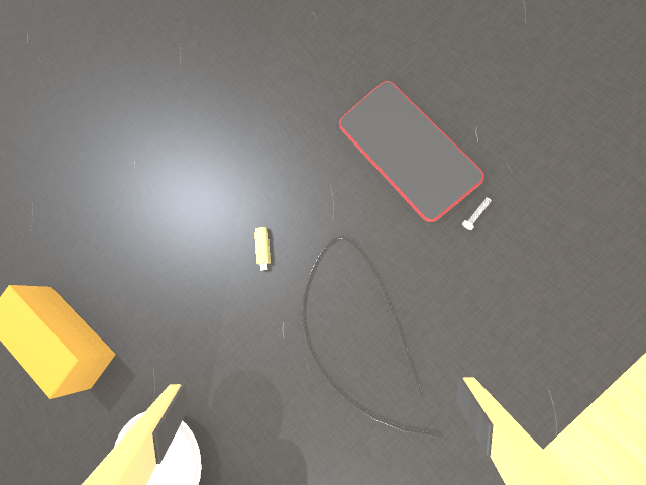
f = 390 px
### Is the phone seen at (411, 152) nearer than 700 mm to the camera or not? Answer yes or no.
yes

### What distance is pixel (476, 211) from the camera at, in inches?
14.8 in

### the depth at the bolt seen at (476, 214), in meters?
0.375 m

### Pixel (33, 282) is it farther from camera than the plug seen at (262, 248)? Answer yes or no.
yes

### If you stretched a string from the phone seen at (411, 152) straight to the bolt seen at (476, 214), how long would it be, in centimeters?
9.1 cm

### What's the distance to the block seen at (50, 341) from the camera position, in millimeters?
407 mm

